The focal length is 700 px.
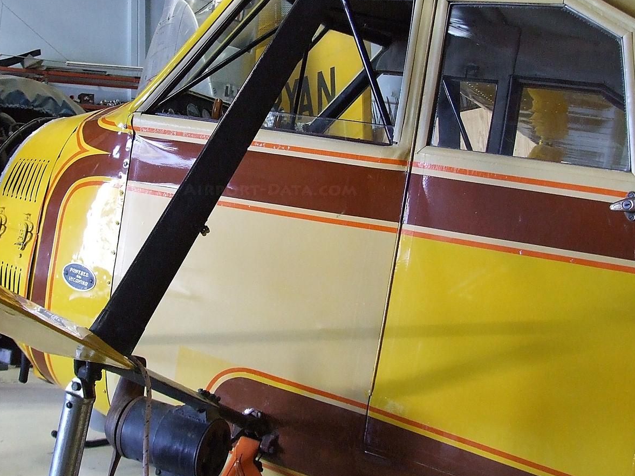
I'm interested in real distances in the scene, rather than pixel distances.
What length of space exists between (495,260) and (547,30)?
73 cm

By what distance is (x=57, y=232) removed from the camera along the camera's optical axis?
2808 millimetres

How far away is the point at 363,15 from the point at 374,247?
3.08ft

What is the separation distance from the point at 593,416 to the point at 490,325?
37cm

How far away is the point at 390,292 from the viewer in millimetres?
2251

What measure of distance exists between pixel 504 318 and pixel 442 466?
0.49 m

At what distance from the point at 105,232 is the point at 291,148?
0.83 metres

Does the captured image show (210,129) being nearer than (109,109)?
Yes

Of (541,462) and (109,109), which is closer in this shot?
(541,462)

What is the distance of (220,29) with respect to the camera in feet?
8.75

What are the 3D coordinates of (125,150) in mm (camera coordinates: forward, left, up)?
(2684, 749, 342)

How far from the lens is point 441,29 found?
2.26 metres

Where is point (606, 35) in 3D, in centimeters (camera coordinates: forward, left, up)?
(213, -86, 61)

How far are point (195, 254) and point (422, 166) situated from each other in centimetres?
87

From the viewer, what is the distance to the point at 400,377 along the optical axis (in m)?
2.25

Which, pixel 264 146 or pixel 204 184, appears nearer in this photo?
pixel 204 184

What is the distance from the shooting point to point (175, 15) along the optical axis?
254 inches

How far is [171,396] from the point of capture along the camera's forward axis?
86.8 inches

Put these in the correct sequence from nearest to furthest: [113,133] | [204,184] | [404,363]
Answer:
[204,184]
[404,363]
[113,133]

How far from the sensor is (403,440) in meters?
2.25

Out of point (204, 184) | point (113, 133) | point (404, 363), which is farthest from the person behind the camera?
point (113, 133)

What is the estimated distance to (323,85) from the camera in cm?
325

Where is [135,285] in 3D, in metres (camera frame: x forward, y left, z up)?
(1.80, 0.47, -0.12)
